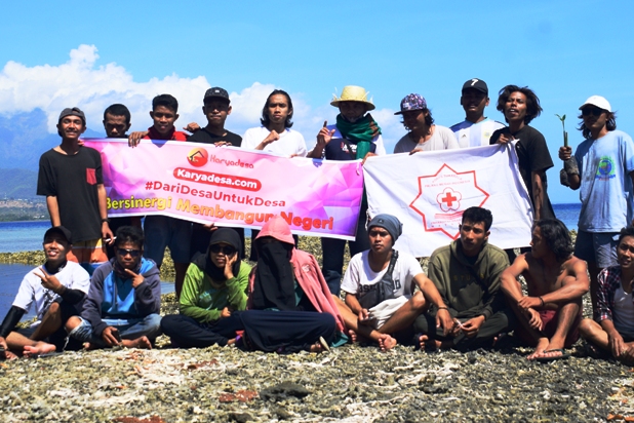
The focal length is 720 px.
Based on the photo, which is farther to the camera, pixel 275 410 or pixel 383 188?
pixel 383 188

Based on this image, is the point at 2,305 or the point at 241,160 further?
the point at 2,305

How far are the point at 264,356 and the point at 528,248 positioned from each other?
3482 millimetres

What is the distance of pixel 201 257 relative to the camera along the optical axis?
23.9ft

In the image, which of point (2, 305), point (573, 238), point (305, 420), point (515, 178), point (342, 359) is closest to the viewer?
point (305, 420)

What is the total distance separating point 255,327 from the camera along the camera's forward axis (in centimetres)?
688

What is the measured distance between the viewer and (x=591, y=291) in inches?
278

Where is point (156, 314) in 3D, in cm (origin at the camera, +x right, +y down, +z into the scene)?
(-160, 103, 720)

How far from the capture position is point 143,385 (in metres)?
5.65

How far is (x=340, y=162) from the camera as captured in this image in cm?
866

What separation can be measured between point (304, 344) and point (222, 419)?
6.86ft

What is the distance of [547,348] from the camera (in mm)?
6476

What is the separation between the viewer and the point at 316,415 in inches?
198

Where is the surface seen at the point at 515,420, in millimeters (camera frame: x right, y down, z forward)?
(1356, 1426, 4868)

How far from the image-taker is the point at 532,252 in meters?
6.83

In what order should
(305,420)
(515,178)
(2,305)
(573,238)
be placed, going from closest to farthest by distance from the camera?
(305,420), (515,178), (2,305), (573,238)

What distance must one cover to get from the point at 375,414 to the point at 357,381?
0.81 meters

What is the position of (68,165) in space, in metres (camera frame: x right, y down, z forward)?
(-2.59, -0.48, 7.54)

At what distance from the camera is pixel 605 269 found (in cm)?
657

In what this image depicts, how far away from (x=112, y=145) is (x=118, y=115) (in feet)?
1.18

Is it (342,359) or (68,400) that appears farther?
(342,359)

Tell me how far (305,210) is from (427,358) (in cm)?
281

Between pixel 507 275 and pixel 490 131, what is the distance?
2251mm
